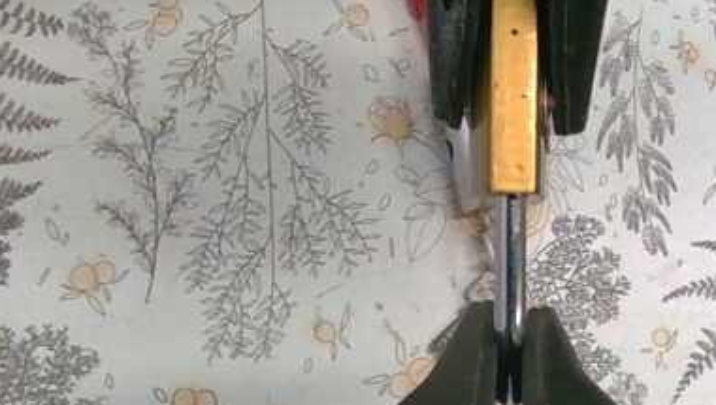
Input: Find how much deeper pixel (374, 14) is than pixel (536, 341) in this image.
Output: 233 mm.
